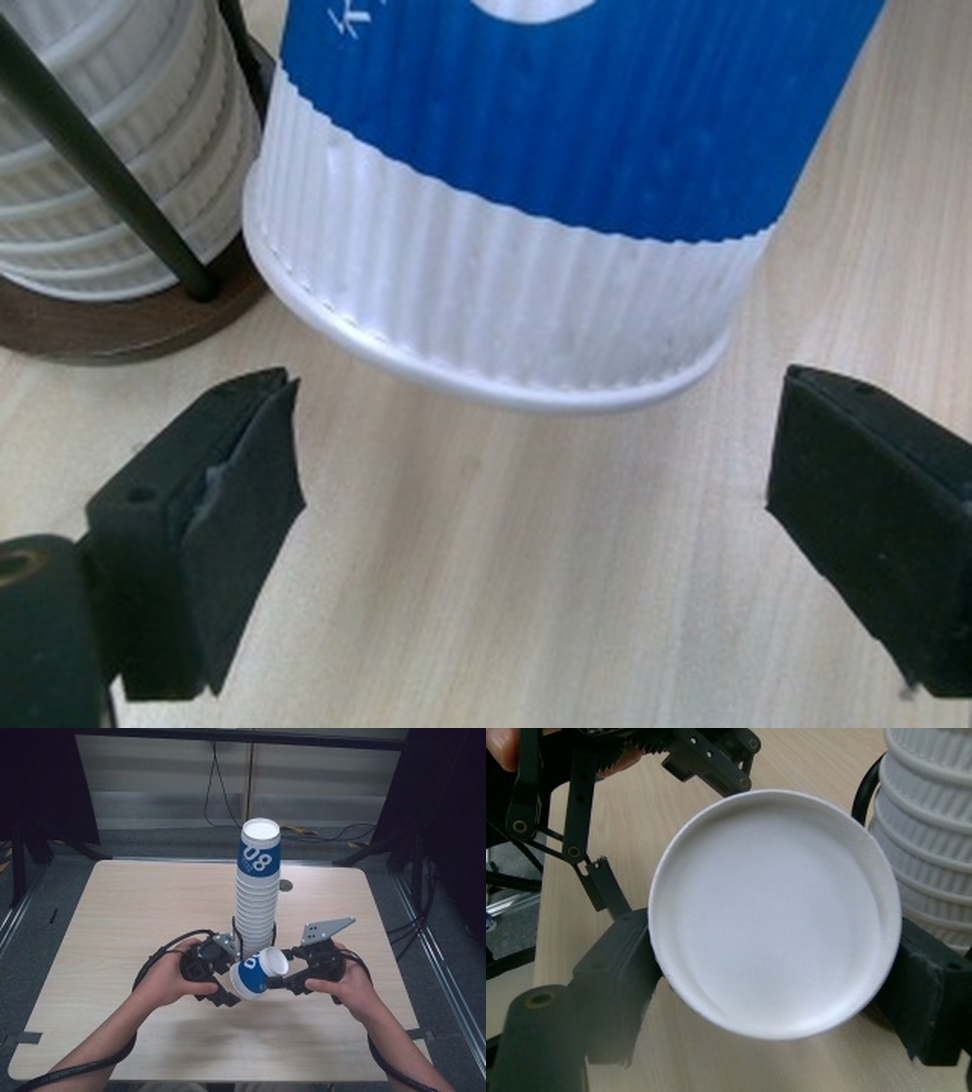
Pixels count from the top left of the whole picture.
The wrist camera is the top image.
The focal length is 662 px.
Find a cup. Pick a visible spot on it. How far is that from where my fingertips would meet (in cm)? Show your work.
Where the fingertips would meet: at (527, 408), depth ≈ 11.4 cm
Cup: at (542, 196), depth ≈ 6.5 cm
Ahead = object depth − fingertip depth = 6.5 − 11.4 = -4.9 cm
Right of the fingertips ≈ -0.3 cm
Down from the fingertips ≈ -2.4 cm
Distance = √(ahead² + right² + down²) = √((-4.9)² + (-0.3)² + (-2.4)²) = 5.5 cm
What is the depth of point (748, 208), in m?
0.072
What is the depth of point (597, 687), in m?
0.168
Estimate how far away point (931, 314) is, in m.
0.206
